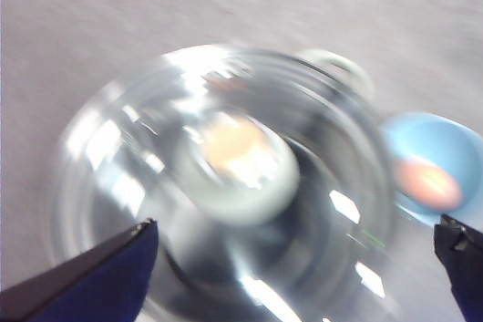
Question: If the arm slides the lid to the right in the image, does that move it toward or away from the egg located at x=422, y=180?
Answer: Toward.

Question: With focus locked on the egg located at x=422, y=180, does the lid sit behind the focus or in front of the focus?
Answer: In front of the focus.

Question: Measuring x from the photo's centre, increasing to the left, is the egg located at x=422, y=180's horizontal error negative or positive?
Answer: Negative.

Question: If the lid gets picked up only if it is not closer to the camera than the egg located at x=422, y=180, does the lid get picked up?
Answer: No.

